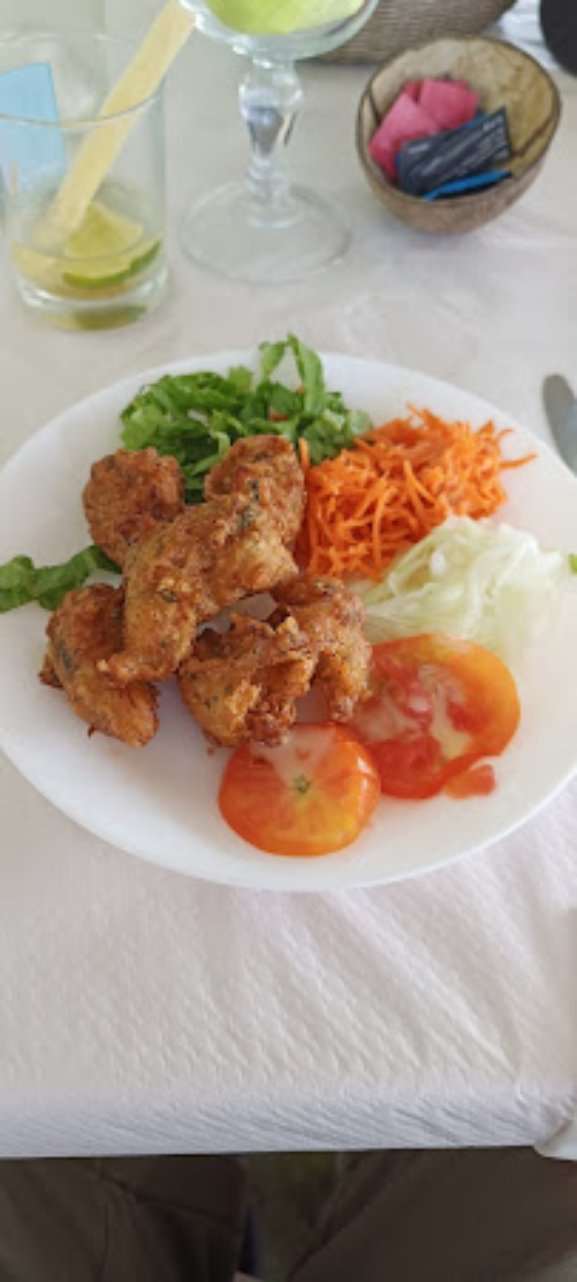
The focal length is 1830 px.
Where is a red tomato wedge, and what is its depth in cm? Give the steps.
Location: (436, 712)
Edge pixels: (385, 791), (478, 646)
Span in pixels = sqrt((478 - 385)^2 + (791 - 646)^2) = 172 px
True span: about 7.1 cm
Depth = focal length * true span / span in pixels = 1830 * 7.1 / 172 = 75.5 cm
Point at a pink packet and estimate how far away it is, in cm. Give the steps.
Location: (399, 132)
Edge pixels: (379, 163), (419, 103)
Span in pixels = sqrt((419 - 379)^2 + (163 - 103)^2) = 72 px
True span: about 3.9 cm
Depth = focal length * true span / span in pixels = 1830 * 3.9 / 72 = 99.1 cm
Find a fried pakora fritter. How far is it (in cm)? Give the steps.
Location: (208, 561)
Edge pixels: (115, 677), (288, 447)
Span in pixels = sqrt((288 - 115)^2 + (677 - 447)^2) = 288 px
True span: about 11.9 cm
Depth = focal length * true span / span in pixels = 1830 * 11.9 / 288 = 75.6 cm
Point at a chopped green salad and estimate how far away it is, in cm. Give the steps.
Location: (240, 413)
Edge pixels: (123, 427), (368, 416)
Span in pixels = sqrt((368 - 123)^2 + (427 - 416)^2) = 245 px
True span: about 11.5 cm
Depth = focal length * true span / span in pixels = 1830 * 11.5 / 245 = 85.9 cm
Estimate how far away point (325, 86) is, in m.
1.126
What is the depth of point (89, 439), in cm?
85.1
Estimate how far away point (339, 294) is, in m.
1.011
